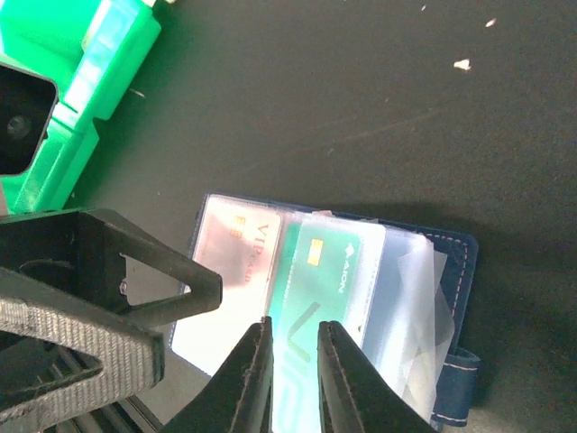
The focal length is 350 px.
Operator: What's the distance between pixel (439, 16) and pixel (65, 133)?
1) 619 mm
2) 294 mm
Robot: 2
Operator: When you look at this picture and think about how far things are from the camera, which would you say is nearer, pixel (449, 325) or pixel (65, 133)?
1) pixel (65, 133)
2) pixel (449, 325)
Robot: 2
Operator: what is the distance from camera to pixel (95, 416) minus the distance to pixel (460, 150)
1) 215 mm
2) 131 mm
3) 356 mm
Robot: 2
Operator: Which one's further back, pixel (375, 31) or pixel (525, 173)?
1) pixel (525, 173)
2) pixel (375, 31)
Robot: 2
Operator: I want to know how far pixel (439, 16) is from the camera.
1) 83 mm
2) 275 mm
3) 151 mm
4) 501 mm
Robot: 3
